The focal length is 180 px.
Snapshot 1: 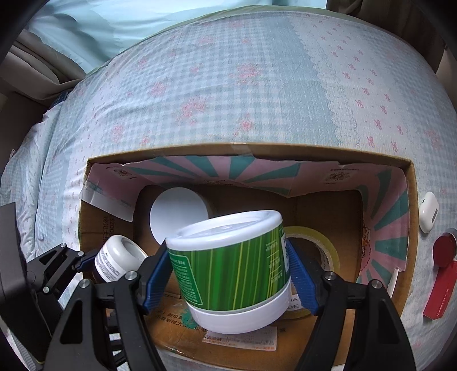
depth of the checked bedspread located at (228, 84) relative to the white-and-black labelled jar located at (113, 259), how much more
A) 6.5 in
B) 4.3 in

B

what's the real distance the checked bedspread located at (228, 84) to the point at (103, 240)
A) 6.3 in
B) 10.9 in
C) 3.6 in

B

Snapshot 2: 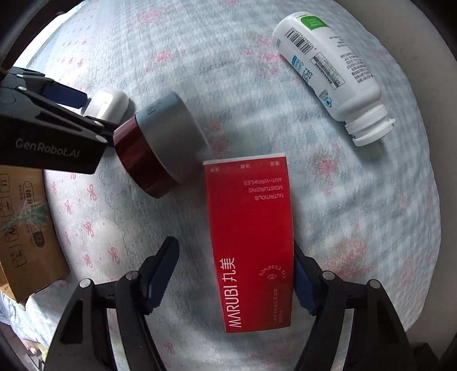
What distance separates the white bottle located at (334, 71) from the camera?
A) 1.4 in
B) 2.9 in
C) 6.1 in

B

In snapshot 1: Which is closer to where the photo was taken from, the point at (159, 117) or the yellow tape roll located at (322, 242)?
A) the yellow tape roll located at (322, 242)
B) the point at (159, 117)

A

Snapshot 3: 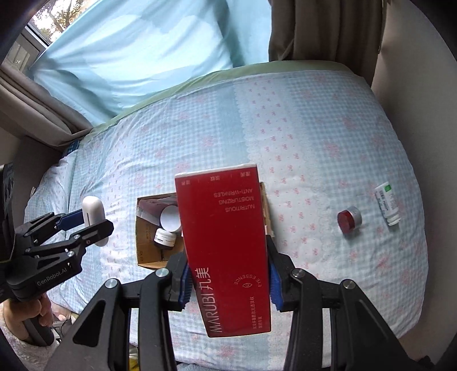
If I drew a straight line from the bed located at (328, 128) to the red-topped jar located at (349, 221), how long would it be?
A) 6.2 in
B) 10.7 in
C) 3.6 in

B

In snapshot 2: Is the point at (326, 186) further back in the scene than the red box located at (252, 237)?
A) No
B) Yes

B

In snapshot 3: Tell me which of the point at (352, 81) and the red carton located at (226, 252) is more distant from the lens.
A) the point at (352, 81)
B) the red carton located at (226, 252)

A

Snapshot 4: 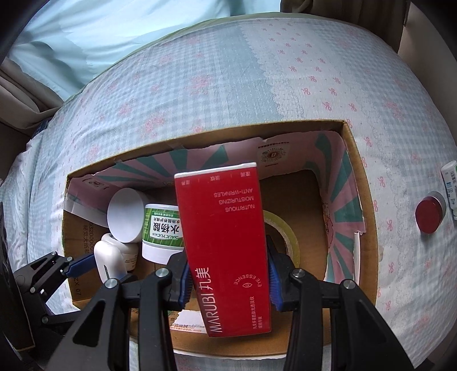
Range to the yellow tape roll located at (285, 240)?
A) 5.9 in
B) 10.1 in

A

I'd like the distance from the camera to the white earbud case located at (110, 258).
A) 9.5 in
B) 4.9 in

B

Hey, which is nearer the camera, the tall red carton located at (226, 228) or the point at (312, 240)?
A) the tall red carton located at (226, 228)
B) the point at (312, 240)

A

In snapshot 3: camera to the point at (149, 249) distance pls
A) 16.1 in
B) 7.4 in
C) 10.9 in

A

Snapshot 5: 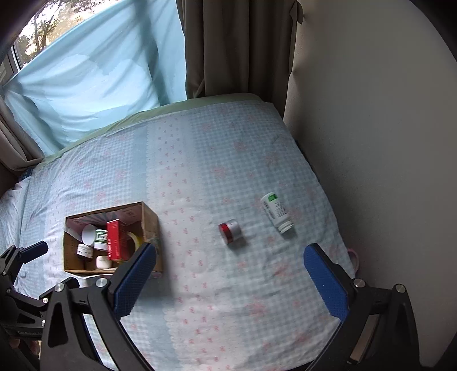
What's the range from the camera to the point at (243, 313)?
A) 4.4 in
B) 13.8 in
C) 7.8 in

B

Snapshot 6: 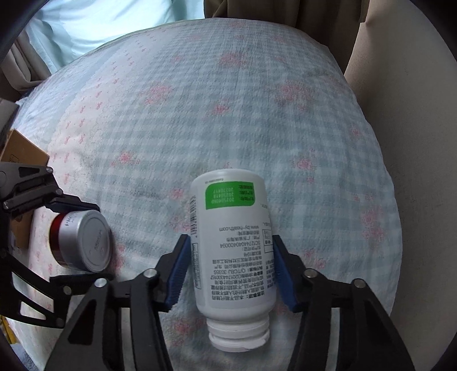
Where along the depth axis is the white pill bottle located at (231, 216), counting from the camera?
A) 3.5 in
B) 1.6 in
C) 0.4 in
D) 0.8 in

A

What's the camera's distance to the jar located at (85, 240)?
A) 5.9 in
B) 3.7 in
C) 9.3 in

B

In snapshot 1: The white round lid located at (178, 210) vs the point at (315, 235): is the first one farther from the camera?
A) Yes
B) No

A

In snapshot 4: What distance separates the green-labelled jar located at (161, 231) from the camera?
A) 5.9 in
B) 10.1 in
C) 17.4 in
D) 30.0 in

A

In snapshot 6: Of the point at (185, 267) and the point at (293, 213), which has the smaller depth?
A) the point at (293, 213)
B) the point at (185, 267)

B

